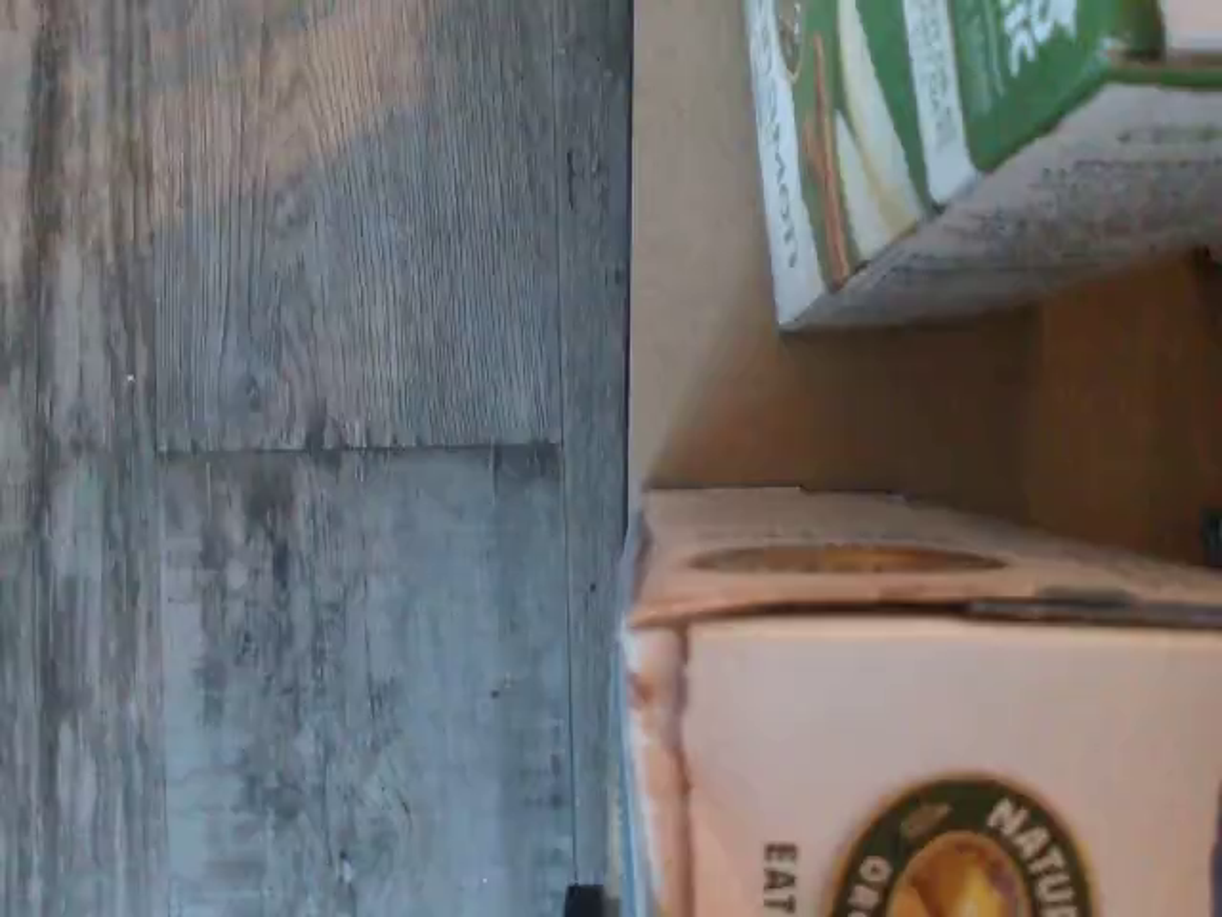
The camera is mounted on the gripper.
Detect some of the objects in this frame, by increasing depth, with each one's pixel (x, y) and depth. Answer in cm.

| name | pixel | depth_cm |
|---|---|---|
| green and white box | [921, 159] | 13.6 |
| brown cardboard box | [1095, 413] | 28.6 |

